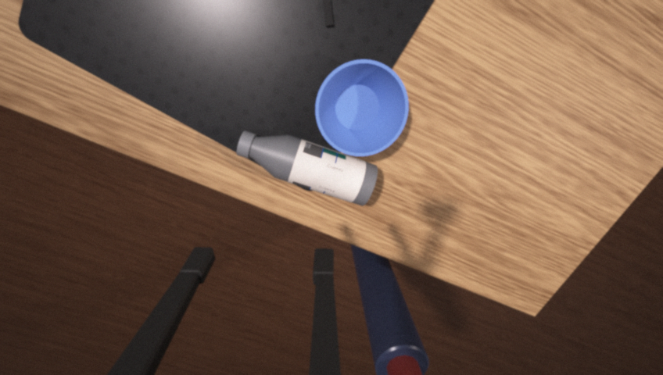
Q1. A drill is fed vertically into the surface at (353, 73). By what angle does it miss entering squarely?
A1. about 63°

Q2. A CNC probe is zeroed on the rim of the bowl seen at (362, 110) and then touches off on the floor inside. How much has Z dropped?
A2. about 4.2 centimeters

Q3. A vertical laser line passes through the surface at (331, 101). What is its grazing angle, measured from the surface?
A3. about 30°

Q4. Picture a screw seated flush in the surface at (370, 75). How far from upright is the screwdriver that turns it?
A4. about 63°

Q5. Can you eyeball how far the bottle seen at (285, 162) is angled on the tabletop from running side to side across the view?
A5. about 20°

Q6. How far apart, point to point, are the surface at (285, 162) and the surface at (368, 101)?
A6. about 12.7 centimeters

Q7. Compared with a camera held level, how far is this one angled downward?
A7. about 71°

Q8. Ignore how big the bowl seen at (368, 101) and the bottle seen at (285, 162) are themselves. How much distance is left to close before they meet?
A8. about 0.7 centimeters

